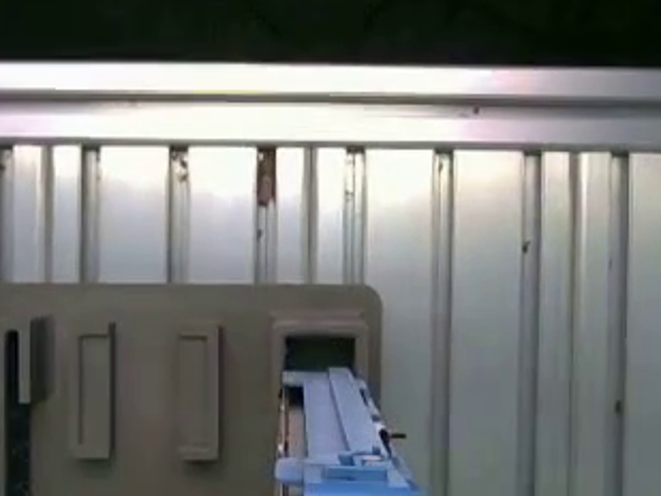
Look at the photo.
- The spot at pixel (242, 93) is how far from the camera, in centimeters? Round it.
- 38 cm
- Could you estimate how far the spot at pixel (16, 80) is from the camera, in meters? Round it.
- 0.38 m
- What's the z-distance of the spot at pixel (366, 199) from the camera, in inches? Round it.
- 15 in
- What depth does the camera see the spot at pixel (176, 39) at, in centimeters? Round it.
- 121 cm
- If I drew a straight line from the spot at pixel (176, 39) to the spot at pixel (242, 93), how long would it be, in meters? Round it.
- 0.88 m
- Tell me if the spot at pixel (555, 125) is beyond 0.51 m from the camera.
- nope
